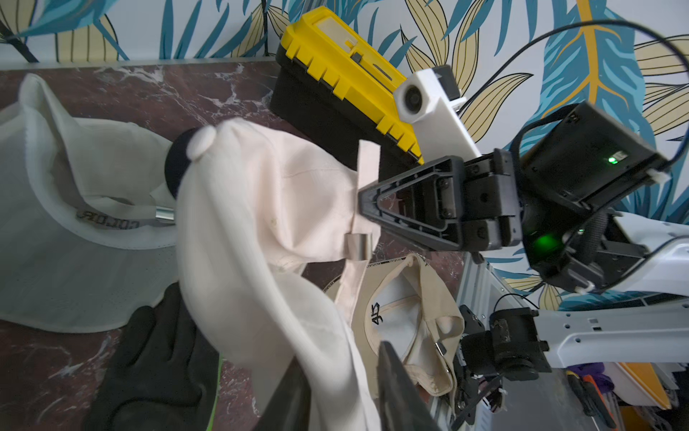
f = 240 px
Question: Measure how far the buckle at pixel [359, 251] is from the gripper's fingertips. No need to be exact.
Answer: 6 centimetres

